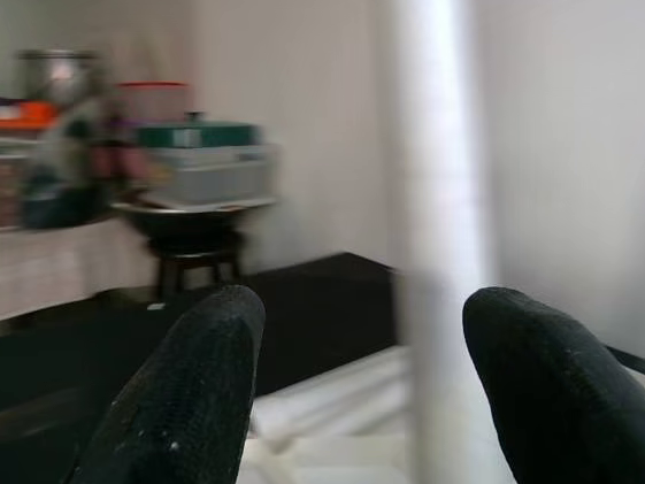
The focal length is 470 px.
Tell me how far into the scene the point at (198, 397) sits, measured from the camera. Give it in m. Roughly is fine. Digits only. 0.06
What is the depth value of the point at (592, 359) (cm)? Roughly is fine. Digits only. 7
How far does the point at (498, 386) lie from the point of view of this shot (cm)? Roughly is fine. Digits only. 8
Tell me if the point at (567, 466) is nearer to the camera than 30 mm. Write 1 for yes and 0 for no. 0
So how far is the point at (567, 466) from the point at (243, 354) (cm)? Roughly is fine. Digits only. 5
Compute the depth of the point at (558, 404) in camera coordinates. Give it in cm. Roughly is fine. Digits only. 7
